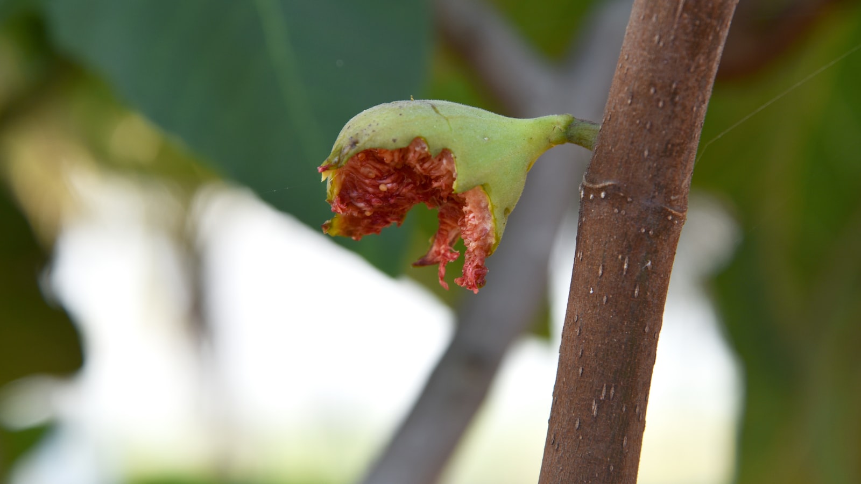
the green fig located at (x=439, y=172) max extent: 55 mm.
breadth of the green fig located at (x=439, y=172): 38 mm.
